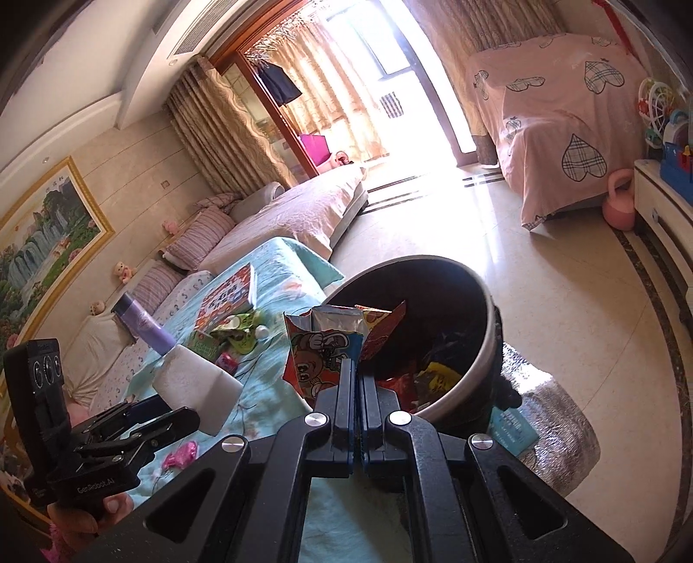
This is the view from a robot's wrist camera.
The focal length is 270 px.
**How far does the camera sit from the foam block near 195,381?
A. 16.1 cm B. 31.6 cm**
A. 16.1 cm

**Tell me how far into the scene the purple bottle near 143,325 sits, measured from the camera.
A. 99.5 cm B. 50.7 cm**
B. 50.7 cm

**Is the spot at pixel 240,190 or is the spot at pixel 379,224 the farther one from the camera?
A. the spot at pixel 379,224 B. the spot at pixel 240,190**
B. the spot at pixel 240,190

